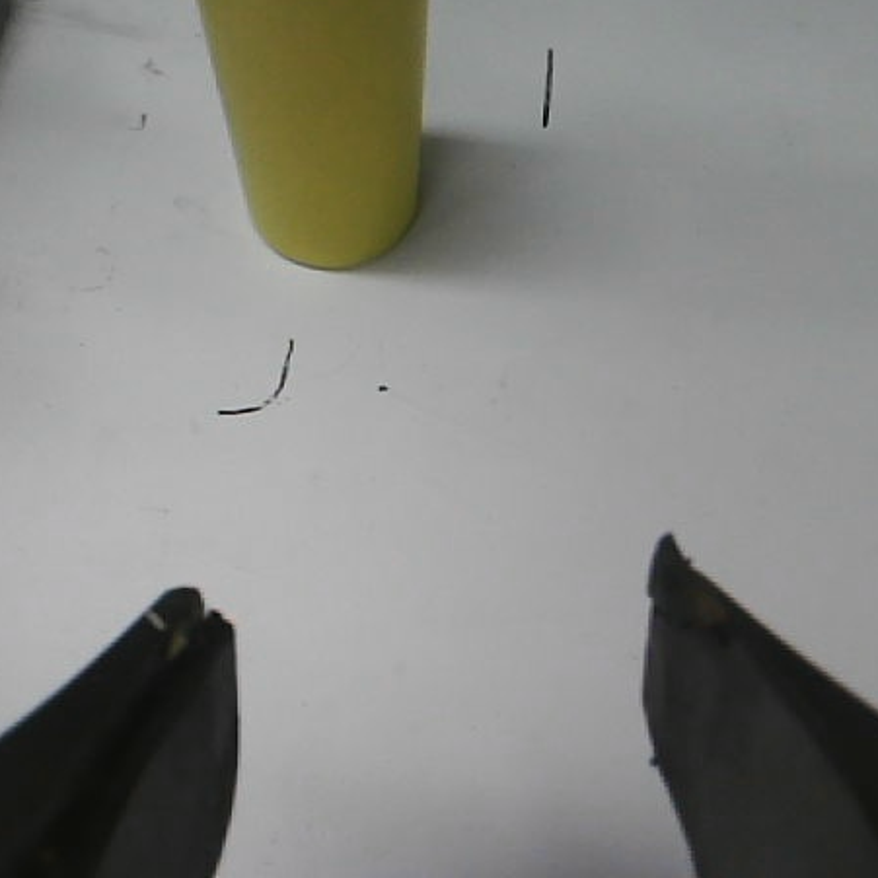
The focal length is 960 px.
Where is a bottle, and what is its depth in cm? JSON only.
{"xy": [316, 26], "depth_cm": 24.0}
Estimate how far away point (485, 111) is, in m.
0.379
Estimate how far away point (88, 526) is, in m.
0.310
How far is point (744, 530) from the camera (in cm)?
31.7
